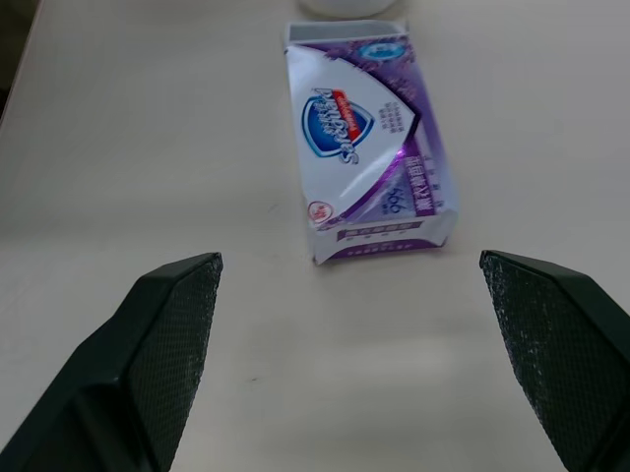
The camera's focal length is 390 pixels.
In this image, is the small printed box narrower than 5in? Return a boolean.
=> true
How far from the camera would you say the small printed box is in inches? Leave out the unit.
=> 5.8
